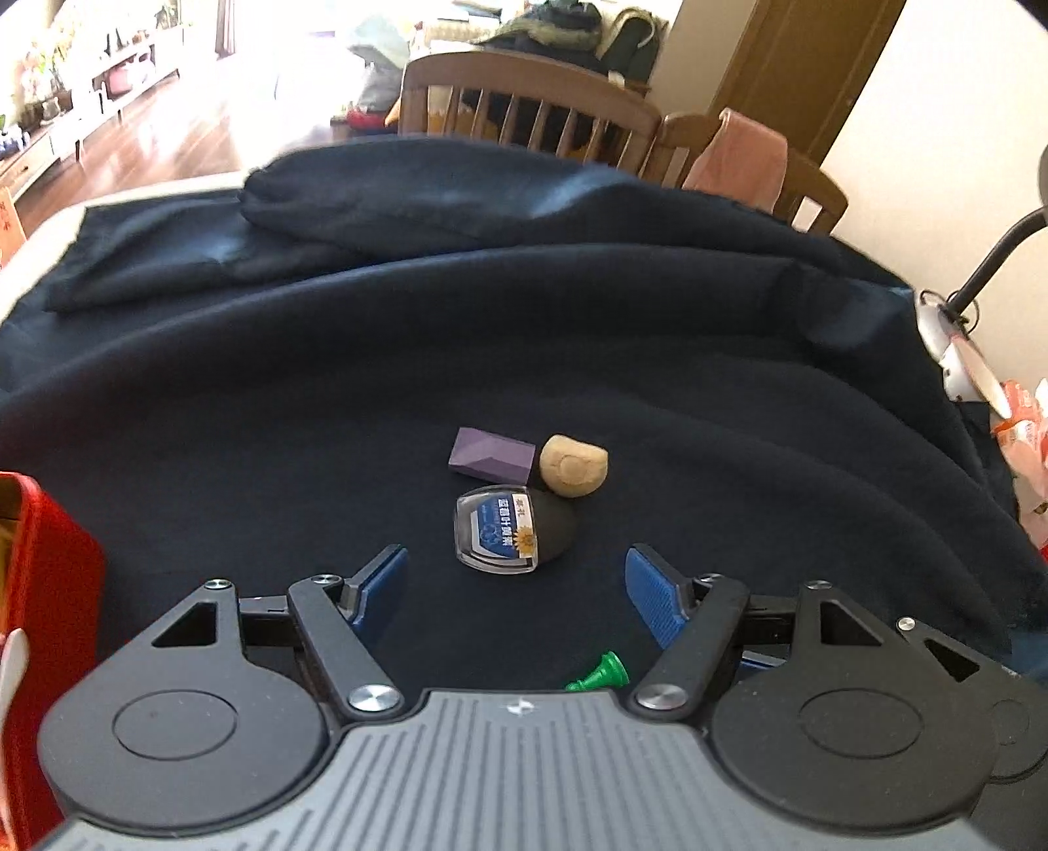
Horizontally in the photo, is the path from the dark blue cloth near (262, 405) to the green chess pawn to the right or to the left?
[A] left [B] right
[B] right

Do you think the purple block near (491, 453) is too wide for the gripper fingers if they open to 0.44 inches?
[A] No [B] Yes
[B] Yes

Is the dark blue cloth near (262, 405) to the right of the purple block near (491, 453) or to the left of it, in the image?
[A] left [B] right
[A] left

